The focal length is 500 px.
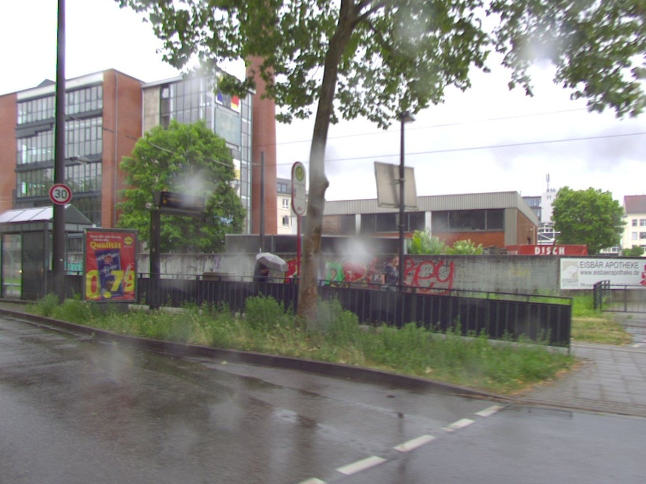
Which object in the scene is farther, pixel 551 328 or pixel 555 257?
pixel 555 257

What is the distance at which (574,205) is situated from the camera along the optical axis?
49.9m

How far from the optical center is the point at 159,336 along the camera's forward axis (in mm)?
9544

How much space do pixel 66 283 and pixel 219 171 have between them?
80.6 ft

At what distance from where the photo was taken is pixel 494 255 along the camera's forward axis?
20289 millimetres

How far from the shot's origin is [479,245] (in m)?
25.2

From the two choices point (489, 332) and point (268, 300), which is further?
point (268, 300)

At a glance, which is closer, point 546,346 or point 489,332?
point 546,346

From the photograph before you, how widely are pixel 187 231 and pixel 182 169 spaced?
288 inches

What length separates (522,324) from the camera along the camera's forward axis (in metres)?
8.88

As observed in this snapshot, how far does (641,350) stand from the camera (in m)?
9.19

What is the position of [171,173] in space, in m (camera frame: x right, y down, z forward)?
(-11.54, -5.04, 38.39)

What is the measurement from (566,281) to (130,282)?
53.8ft

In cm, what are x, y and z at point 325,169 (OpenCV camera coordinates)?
(4, -130, 928)

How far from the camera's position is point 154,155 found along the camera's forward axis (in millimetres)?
37692

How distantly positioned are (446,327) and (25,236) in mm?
14322

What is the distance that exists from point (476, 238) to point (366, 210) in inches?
244

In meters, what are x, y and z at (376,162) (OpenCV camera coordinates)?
(1.07, -1.53, 10.00)

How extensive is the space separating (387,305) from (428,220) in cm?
1710

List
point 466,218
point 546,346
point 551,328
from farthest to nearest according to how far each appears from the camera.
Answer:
point 466,218 > point 551,328 > point 546,346

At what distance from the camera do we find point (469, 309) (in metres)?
9.30

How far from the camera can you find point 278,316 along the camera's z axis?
30.3 feet

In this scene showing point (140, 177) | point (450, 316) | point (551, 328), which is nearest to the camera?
point (551, 328)
